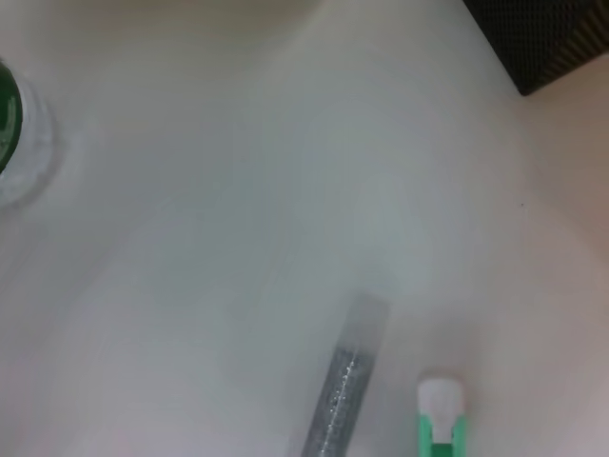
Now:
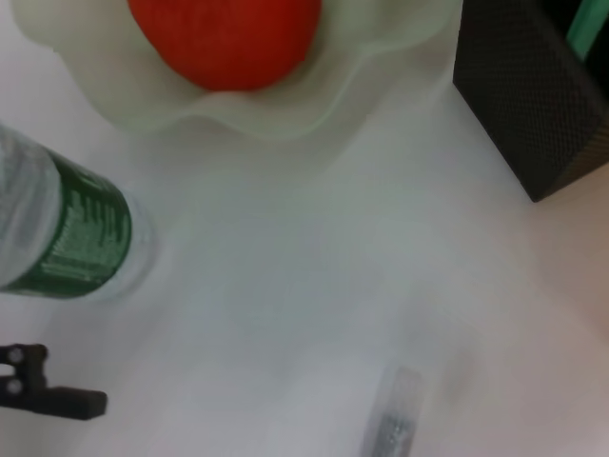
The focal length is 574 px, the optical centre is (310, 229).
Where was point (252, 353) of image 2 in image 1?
[180, 276]
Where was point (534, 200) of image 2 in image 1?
[524, 93]
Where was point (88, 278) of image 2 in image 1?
out of view
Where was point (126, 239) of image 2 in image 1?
[13, 127]
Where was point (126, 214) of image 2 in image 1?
[13, 96]
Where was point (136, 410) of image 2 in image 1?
[37, 344]
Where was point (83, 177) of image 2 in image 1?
out of view
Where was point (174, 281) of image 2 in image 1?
[85, 189]
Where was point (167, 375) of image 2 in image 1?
[76, 302]
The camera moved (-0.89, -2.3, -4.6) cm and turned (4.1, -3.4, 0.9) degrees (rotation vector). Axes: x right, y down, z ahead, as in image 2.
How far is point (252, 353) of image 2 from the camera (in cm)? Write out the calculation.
In image 1: (180, 276)
Lens distortion: small
Corrected for the turn = (180, 276) rotated by (-4.1, 3.4, -0.9) degrees = (216, 319)
Disparity in x = 216 - 252 = -36 px
Pixels from centre = 216 - 310 = -94 px
Depth = (focal length * move right - pixels from centre * move ahead) / disparity = (574 * (-0.89) - (-94) * (-4.6)) / (-36) = (-510.86 - 432.4) / (-36) = -943.26 / (-36) = 26.2 cm
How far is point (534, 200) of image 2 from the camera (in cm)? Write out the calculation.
In image 1: (524, 93)
Lens distortion: small
Corrected for the turn = (524, 93) rotated by (-4.1, 3.4, -0.9) degrees = (558, 129)
Disparity in y = 129 - 200 = -71 px
Pixels from centre = 129 - 229 = -100 px
Depth = (focal length * move down - pixels from centre * move ahead) / disparity = (574 * (-2.3) - (-100) * (-4.6)) / (-71) = (-1320.2 - 460) / (-71) = -1780.2 / (-71) = 25.1 cm
